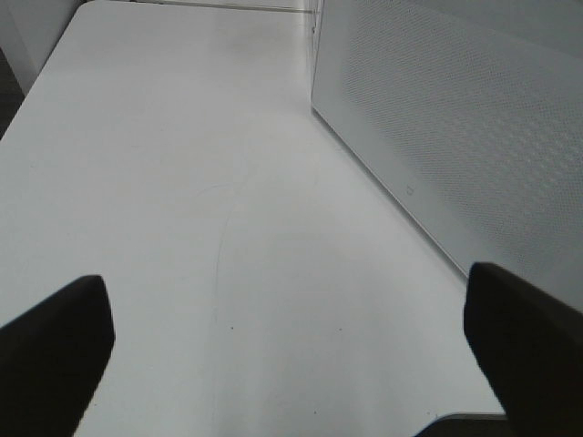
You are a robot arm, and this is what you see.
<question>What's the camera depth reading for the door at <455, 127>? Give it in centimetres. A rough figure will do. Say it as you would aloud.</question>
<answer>Thirty-five centimetres.</answer>
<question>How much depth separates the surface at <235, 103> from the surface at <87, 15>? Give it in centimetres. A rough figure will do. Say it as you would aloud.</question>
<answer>Ten centimetres.</answer>
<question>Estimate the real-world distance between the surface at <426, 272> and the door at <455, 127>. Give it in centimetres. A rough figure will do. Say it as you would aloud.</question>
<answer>Fourteen centimetres.</answer>
